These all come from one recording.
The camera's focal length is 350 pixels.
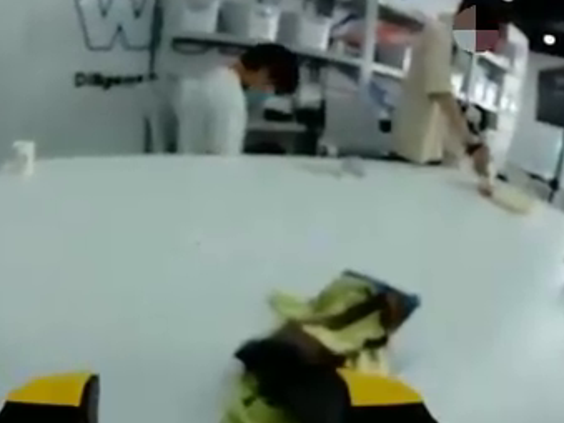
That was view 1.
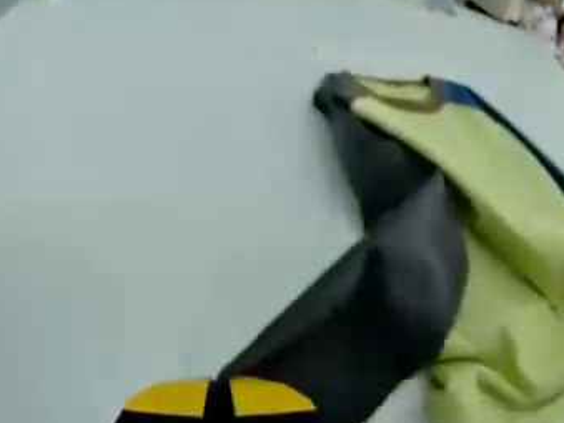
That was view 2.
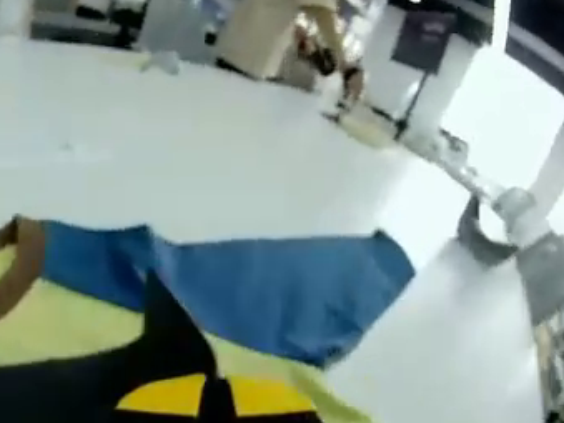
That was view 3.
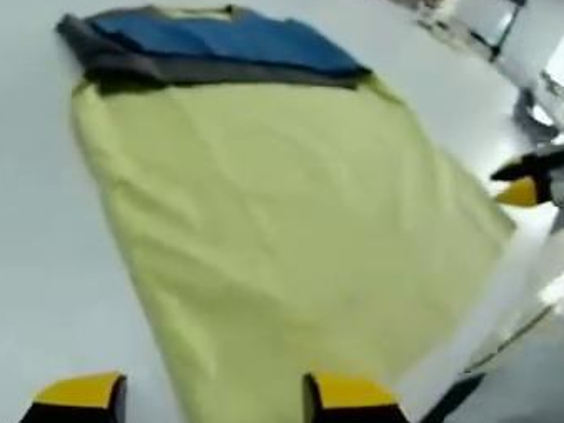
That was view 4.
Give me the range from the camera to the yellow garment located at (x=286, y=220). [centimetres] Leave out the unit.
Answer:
21.7
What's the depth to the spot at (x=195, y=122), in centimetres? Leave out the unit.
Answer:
24.8
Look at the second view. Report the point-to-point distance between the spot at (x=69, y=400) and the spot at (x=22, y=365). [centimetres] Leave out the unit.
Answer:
3.3
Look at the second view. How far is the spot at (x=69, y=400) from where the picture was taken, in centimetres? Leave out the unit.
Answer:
13.2
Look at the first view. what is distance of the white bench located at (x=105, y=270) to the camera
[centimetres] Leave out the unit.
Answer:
47.4
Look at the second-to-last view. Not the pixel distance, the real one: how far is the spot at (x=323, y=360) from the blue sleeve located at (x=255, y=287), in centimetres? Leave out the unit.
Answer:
7.8
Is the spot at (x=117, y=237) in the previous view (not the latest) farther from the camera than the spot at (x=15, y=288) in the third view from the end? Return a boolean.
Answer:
true
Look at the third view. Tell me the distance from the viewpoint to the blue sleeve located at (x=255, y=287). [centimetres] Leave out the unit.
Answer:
27.0
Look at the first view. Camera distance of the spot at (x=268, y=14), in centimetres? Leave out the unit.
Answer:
218.6
